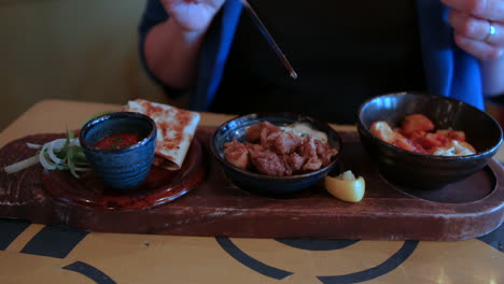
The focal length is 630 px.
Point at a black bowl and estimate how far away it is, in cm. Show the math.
Pixel: (263, 179)
Edges: (211, 150), (336, 159)
Apparent size = sqrt((336 - 211)**2 + (159 - 150)**2) = 125 px
Real size ~ 12.7 cm
Distance from the camera = focal length * real size / apparent size = 630 * 12.7 / 125 = 64.0 cm
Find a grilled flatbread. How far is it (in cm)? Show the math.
Pixel: (168, 130)
Edges: (147, 100), (183, 160)
Apparent size = sqrt((183 - 147)**2 + (160 - 100)**2) = 70 px
Real size ~ 8.0 cm
Distance from the camera = focal length * real size / apparent size = 630 * 8.0 / 70 = 72.0 cm
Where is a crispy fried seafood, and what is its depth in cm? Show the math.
Pixel: (278, 151)
Edges: (224, 148), (336, 153)
Apparent size = sqrt((336 - 224)**2 + (153 - 148)**2) = 112 px
Real size ~ 11.7 cm
Distance from the camera = focal length * real size / apparent size = 630 * 11.7 / 112 = 65.8 cm
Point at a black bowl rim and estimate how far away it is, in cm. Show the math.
Pixel: (276, 176)
Edges: (210, 144), (341, 151)
Apparent size = sqrt((341 - 210)**2 + (151 - 144)**2) = 131 px
Real size ~ 13.4 cm
Distance from the camera = focal length * real size / apparent size = 630 * 13.4 / 131 = 64.4 cm
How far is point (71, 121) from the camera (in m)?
0.838
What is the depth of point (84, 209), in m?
0.636
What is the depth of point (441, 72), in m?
0.801
